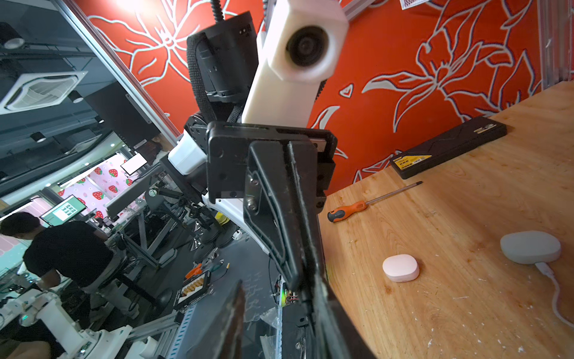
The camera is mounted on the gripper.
### What distance is the spot at pixel (x=44, y=314) from the camera at?
Measured from the camera, the spot at pixel (x=44, y=314) is 58.9 cm away.

### Determine the distance from the spot at pixel (x=71, y=270) to the wooden table @ (x=465, y=192).
The distance separating the spot at pixel (x=71, y=270) and the wooden table @ (x=465, y=192) is roughly 272.8 cm.

### So which is further, the spot at pixel (x=369, y=108) or the wooden table @ (x=465, y=192)?
In this photo, of the spot at pixel (x=369, y=108) and the wooden table @ (x=465, y=192), the more distant one is the spot at pixel (x=369, y=108).

### From the camera's point of view, which is nearer: the spot at pixel (x=71, y=270) or the spot at pixel (x=269, y=75)?
Of the spot at pixel (x=71, y=270) and the spot at pixel (x=269, y=75), the camera is closer to the spot at pixel (x=269, y=75).

